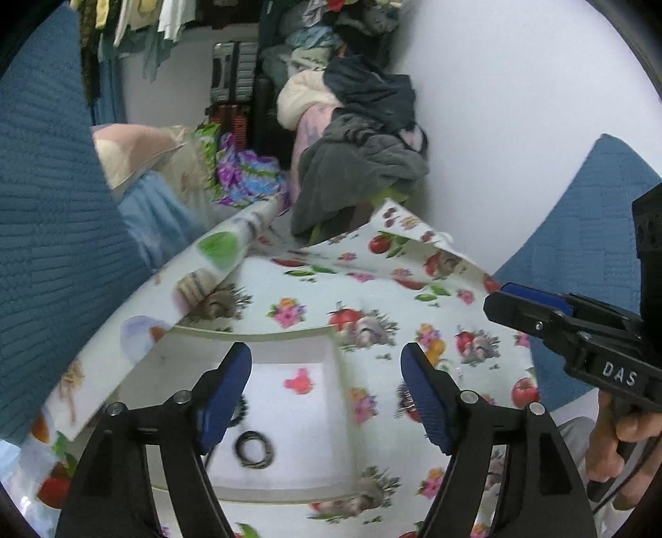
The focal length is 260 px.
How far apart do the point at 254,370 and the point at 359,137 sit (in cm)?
67.0

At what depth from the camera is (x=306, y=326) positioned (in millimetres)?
384

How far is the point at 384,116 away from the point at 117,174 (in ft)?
2.65

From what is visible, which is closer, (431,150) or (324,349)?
(324,349)

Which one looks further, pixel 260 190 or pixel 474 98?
pixel 260 190

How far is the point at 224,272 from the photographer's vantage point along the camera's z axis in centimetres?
37.2

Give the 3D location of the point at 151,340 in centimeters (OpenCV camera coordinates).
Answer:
(-17.1, 6.2, 20.4)

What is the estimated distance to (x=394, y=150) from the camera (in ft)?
2.22

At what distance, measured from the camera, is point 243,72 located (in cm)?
102.8

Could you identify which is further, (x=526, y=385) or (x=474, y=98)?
(x=474, y=98)

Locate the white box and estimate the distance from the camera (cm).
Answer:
[290, 491], 22.6 cm

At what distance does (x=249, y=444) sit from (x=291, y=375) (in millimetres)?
112

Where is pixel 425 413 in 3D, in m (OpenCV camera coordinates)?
(0.037, 0.050, 0.080)

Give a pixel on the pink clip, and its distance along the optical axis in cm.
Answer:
[299, 380], 32.5 cm

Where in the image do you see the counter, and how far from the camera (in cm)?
(414, 298), 46.5 cm

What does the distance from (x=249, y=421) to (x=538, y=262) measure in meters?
0.59

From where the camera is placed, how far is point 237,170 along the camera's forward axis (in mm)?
1209

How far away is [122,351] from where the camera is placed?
173 millimetres

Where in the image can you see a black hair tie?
[253, 449]

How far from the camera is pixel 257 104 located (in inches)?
45.53

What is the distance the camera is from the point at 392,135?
2.422 ft
